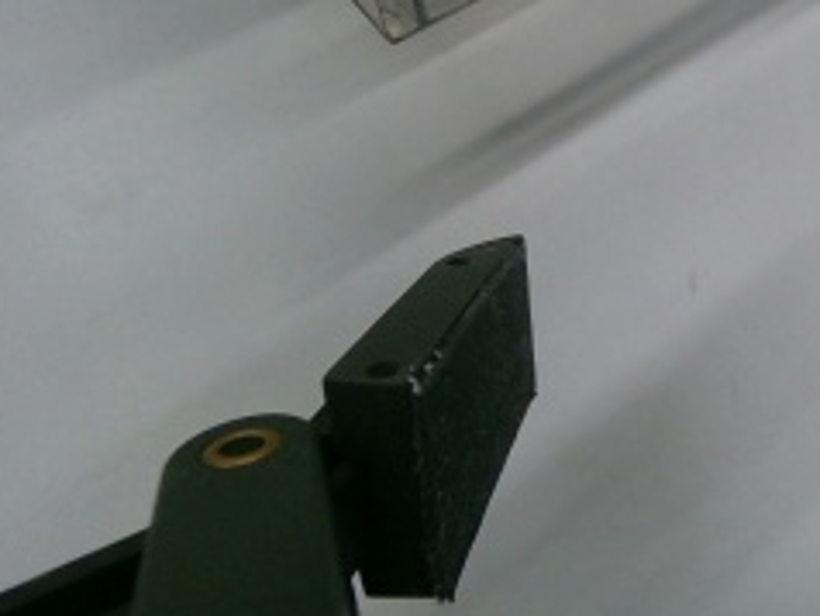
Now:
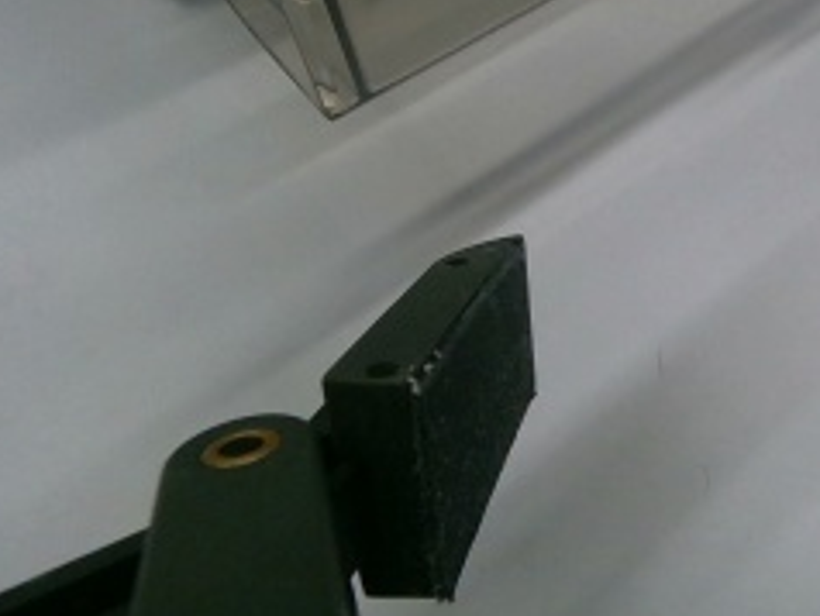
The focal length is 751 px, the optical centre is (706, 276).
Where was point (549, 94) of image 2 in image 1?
[592, 35]
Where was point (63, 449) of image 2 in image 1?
[155, 338]
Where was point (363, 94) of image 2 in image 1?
[422, 21]
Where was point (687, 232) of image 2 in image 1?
[719, 164]
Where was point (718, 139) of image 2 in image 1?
[752, 80]
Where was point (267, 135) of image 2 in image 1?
[332, 68]
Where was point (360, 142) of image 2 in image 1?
[416, 76]
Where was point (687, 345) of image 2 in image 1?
[716, 268]
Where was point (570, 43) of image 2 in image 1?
out of view
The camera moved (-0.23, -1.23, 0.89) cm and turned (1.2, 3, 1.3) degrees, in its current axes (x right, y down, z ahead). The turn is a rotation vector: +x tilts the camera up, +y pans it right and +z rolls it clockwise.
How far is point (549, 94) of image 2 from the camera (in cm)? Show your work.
Same point in image 1: (592, 35)
Lens distortion: small
Corrected for the turn = (592, 35) rotated by (-1.2, -3, -1.3) degrees = (547, 53)
Shift in y = 53 - 94 = -41 px
Pixels from centre = 53 - 276 = -223 px
Depth = (focal length * move down - pixels from centre * move ahead) / shift = (751 * (-1.23) - (-223) * 0.89) / (-41) = (-923.73 - (-198.47)) / (-41) = -725.26 / (-41) = 17.7 cm
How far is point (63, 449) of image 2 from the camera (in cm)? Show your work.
Same point in image 1: (155, 338)
Lens distortion: small
Corrected for the turn = (155, 338) rotated by (-1.2, -3, -1.3) degrees = (93, 370)
Shift in y = 370 - 449 = -79 px
Pixels from centre = 370 - 276 = 94 px
Depth = (focal length * move down - pixels from centre * move ahead) / shift = (751 * (-1.23) - 94 * 0.89) / (-79) = (-923.73 - 83.66) / (-79) = -1007.39 / (-79) = 12.8 cm
